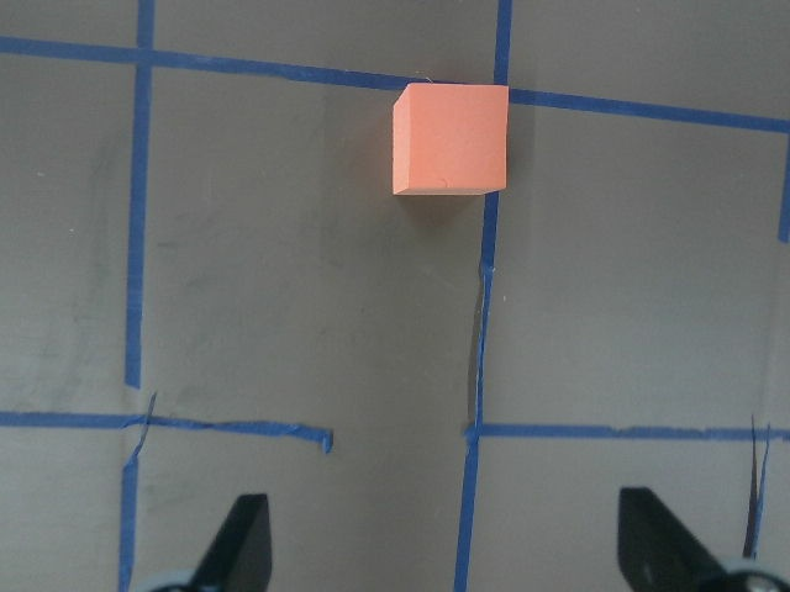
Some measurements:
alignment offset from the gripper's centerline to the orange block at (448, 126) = 1.6cm to the right; 14.0cm up
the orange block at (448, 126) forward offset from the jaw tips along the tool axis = 19.4cm
